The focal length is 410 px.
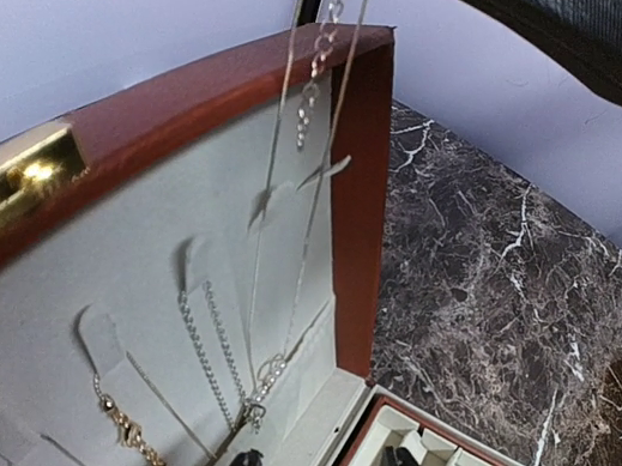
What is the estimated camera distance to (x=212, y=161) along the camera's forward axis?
84 millimetres

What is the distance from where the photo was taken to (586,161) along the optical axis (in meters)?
0.524

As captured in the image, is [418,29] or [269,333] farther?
[418,29]

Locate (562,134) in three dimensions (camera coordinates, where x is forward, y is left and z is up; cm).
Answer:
(53.3, -38.1, 15.3)

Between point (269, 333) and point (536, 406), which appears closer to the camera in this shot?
point (269, 333)

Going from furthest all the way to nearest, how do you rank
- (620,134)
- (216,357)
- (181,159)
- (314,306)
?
(620,134) > (314,306) > (216,357) > (181,159)

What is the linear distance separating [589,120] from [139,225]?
0.633m

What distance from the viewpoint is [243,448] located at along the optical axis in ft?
0.445

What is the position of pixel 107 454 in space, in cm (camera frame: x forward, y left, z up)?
(7.7, 4.7, -5.0)

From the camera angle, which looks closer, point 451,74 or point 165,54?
point 165,54

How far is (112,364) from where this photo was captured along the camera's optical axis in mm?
74

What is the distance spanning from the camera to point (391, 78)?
11.6 cm

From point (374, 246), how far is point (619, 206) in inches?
22.81

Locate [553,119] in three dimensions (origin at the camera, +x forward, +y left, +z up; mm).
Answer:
(533, -365, 176)

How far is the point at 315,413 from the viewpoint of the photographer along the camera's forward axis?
0.189 metres

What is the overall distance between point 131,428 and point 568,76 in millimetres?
644

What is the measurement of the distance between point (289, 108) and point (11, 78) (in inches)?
17.57

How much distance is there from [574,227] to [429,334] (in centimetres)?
32.7

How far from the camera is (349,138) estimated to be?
13.3cm

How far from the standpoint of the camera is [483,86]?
58.5 centimetres

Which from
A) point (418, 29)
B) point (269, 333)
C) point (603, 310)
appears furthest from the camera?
point (418, 29)

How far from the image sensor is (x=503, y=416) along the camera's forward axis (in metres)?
0.267

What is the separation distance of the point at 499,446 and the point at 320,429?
0.524ft
